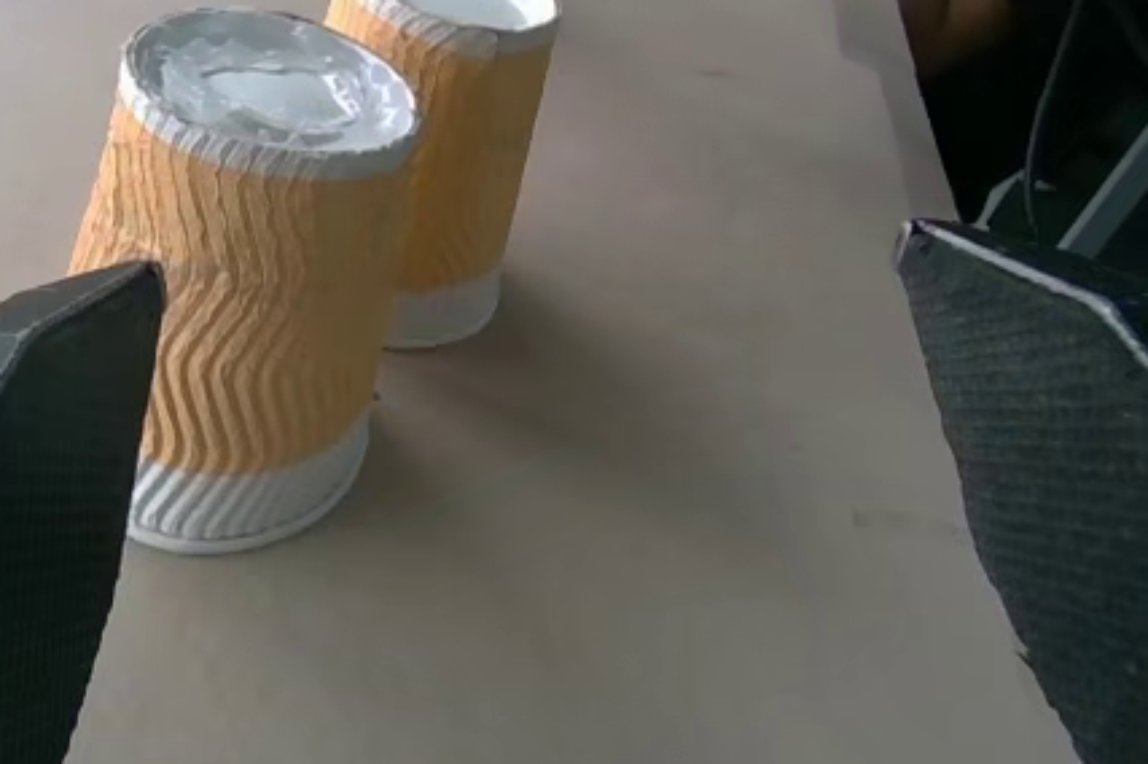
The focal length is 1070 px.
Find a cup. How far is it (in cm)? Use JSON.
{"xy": [259, 138], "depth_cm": 17.4}
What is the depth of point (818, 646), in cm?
22.0
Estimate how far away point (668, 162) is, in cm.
39.1
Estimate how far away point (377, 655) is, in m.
0.19
